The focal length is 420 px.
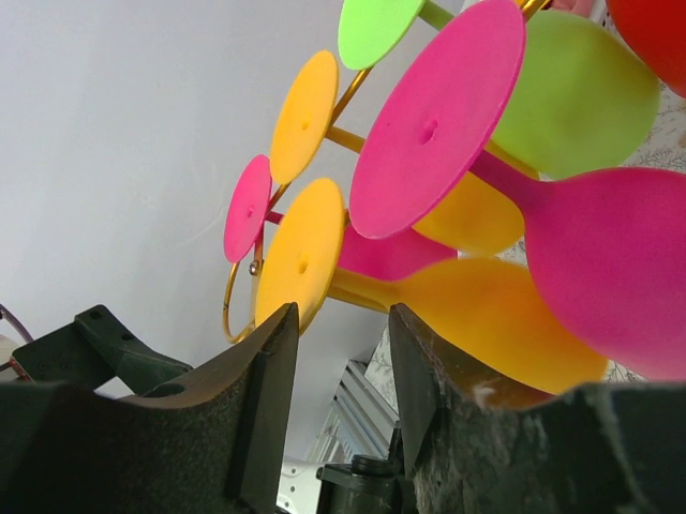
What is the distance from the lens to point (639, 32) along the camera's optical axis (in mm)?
198

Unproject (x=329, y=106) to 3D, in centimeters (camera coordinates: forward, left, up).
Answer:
(20.6, 0.8, 7.6)

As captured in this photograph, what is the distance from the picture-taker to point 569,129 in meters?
0.22

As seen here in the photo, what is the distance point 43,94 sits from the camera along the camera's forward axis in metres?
0.52

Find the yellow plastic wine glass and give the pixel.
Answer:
(482,315)

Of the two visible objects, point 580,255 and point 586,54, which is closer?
point 580,255

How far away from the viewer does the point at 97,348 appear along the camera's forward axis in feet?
0.94

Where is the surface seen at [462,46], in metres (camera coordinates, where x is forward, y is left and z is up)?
(0.118, -0.033, 0.061)

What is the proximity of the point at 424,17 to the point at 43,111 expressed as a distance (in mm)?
534

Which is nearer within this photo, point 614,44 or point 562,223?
point 562,223

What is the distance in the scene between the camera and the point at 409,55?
0.68 m

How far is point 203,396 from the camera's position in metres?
0.07

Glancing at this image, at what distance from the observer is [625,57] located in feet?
0.69

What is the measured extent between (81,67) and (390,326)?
57.6cm

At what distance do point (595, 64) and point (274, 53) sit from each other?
502mm

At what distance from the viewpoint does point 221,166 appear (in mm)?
615

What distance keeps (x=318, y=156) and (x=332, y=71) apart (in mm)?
464

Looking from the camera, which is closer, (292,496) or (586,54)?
(586,54)
